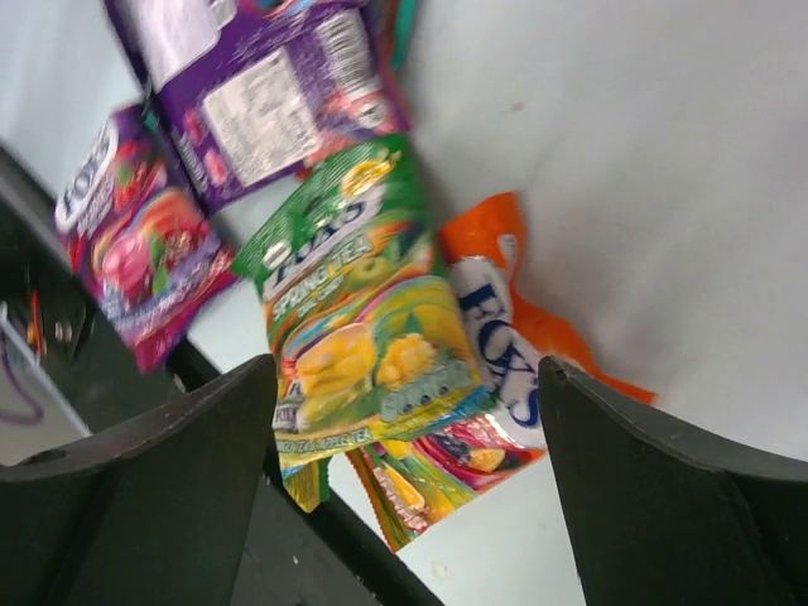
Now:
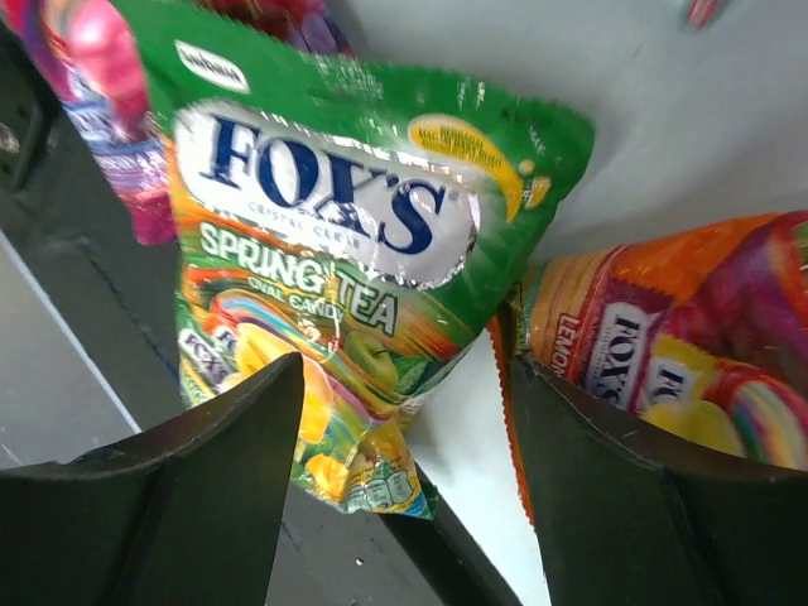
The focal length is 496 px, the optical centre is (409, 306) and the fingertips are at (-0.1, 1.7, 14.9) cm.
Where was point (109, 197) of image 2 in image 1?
[122, 349]
